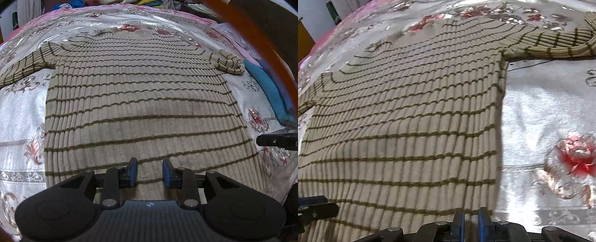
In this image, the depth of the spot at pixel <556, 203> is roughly 16.5 centimetres.
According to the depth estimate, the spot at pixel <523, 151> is 21.0 centimetres from the camera.
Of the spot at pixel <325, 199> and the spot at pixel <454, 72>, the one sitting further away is the spot at pixel <454, 72>.
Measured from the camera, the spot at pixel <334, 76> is 47.1 centimetres away.
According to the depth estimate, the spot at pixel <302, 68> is 83.6 centimetres from the camera.
